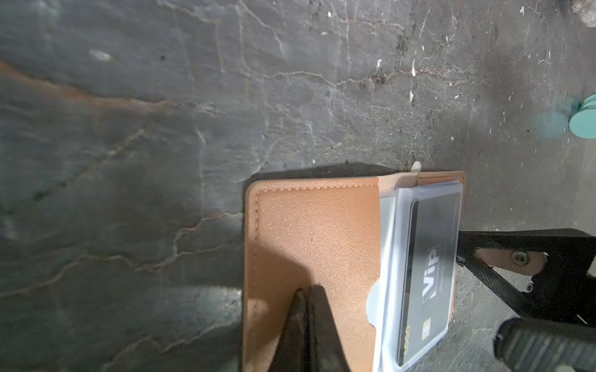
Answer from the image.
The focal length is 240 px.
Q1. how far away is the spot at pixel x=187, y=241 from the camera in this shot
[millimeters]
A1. 77 mm

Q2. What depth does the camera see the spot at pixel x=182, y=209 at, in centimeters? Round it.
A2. 8 cm

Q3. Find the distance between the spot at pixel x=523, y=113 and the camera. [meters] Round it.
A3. 0.23 m

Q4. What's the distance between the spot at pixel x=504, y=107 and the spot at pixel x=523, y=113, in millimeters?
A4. 58 mm

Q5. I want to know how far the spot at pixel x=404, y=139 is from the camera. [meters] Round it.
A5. 0.13 m

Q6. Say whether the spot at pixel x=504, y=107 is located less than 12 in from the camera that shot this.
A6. yes

